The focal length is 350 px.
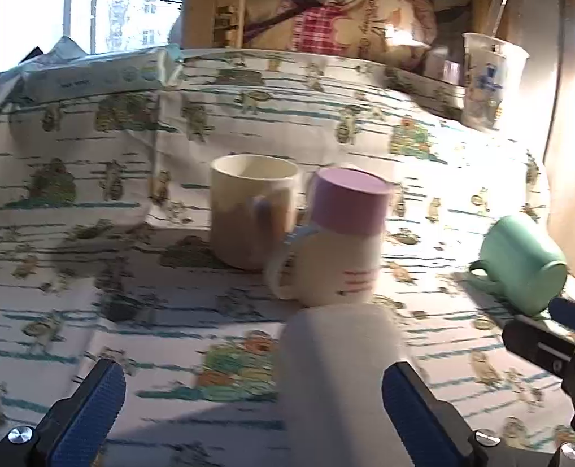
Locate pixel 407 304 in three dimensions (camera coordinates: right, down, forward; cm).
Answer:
(11.3, 6.3, 30.7)

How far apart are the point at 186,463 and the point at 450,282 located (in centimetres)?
31.6

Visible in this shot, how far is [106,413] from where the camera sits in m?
0.09

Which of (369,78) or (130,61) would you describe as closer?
(130,61)

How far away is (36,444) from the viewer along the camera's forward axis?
0.05 metres

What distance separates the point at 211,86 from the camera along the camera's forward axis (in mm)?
446

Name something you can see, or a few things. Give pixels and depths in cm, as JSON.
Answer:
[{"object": "white cup", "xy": [343, 399], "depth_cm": 13.0}, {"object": "cream mug", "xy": [252, 213], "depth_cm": 28.6}, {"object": "upturned pink-based mug", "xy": [337, 241], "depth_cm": 25.9}, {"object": "patterned tablecloth", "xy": [38, 252], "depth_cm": 30.9}]

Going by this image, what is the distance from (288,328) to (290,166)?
0.20 meters

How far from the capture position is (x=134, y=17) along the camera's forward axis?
1.36 meters

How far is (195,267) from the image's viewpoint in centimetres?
31.7

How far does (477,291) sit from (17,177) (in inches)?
23.33

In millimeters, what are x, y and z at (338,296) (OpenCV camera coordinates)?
(41, 50, 273)

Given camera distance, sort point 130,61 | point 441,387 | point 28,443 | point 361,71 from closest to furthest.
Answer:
point 28,443, point 441,387, point 130,61, point 361,71

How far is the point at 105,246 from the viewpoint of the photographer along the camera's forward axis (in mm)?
331

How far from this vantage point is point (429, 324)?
283 mm

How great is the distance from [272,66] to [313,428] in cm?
54.6

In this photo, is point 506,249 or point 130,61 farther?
point 130,61

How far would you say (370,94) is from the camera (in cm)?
52.4
